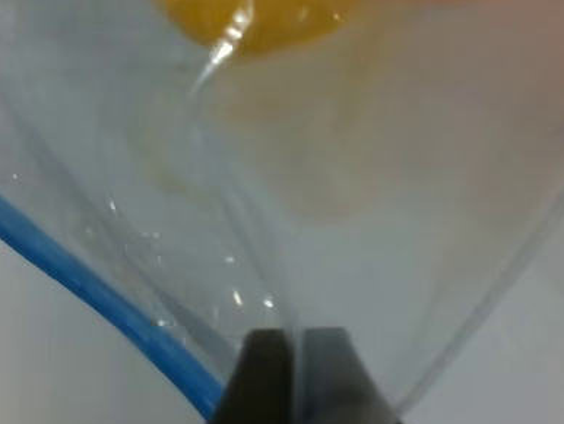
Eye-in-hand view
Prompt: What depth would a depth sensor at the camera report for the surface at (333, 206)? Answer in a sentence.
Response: Its depth is about 10.5 inches.

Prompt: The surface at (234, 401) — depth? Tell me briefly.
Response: Around 3.8 inches.

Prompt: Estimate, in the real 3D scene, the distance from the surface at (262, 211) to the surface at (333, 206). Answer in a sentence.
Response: That's roughly 1.3 inches.

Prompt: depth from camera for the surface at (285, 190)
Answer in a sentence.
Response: It's about 11.0 inches away.

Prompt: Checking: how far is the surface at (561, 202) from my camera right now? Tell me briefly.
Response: Roughly 8.0 inches from the viewpoint.

